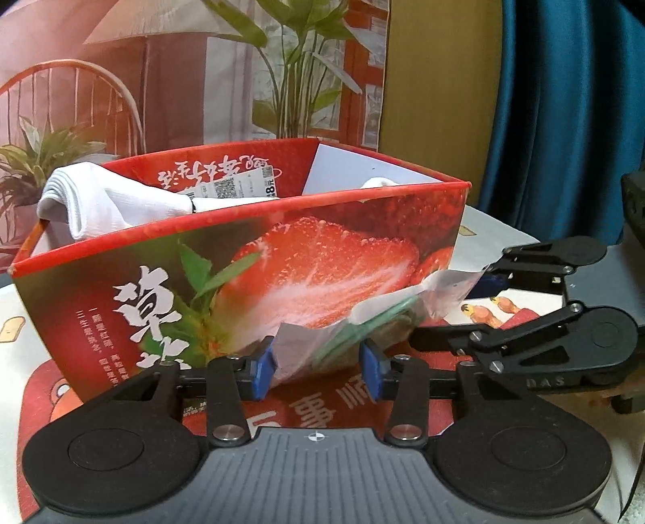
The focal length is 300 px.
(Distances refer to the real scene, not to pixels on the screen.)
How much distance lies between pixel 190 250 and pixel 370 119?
2.105ft

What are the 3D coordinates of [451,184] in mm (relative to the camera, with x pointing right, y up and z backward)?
(100, 64, -205)

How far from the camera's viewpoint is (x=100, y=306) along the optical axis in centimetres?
10.5

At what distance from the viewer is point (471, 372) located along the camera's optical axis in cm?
8.4

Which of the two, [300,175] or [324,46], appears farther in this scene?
[324,46]

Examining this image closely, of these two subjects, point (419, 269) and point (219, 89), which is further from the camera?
point (219, 89)

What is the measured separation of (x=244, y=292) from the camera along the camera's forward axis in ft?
0.477

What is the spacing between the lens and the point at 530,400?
60 mm

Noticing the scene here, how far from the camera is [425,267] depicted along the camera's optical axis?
23.6 cm

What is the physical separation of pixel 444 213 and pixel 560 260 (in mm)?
98

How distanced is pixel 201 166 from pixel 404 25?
624 millimetres

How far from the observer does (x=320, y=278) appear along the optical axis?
171 millimetres

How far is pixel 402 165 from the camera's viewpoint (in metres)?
0.285

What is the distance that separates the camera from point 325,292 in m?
0.179

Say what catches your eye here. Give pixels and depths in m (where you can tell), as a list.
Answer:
- blue curtain [564,120]
- clear plastic packet [343,335]
- red strawberry box [322,258]: 0.164 m
- white cloth [100,201]: 0.115 m
- price label [241,186]: 0.358 m

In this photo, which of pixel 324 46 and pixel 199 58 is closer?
pixel 199 58

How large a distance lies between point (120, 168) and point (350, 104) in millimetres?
514

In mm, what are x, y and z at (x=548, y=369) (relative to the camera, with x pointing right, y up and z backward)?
(105, -46, -102)
